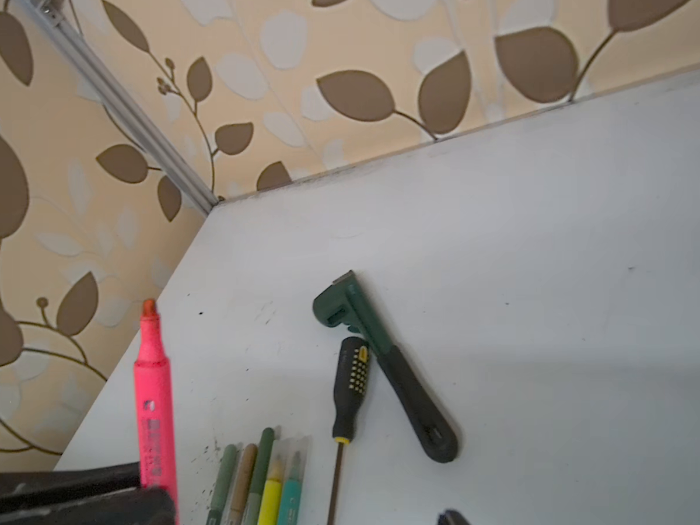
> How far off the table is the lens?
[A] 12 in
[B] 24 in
A
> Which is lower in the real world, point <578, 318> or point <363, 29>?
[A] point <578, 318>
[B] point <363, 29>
A
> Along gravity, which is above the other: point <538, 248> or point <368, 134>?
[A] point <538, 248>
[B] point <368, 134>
B
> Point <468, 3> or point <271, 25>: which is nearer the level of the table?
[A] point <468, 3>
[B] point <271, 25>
A
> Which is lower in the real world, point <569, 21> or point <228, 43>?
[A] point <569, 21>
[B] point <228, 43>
A
